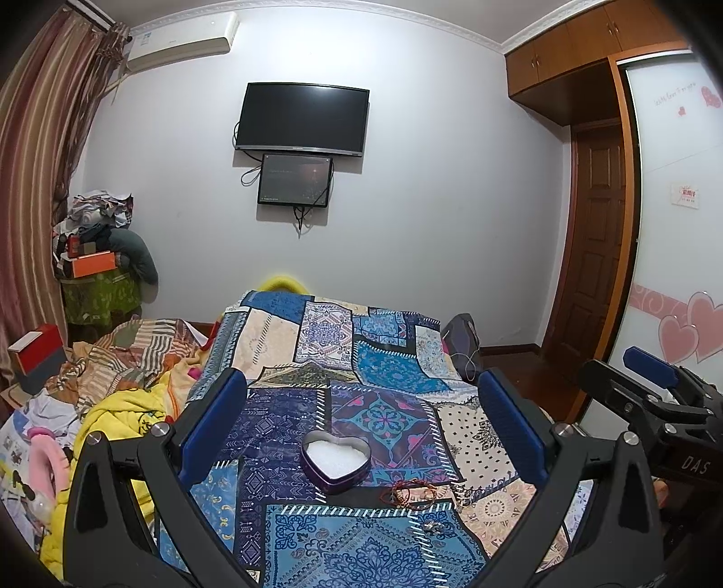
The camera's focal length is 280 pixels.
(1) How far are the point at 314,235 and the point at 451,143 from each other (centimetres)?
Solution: ~107.8 cm.
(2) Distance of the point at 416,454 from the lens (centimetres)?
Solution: ~39.3 cm.
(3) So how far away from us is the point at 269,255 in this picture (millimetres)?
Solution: ~1576 mm.
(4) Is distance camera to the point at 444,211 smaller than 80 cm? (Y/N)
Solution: N.
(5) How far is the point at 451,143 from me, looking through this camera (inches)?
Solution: ~61.7 in.
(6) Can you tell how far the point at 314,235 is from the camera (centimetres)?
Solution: ~159.3 cm.
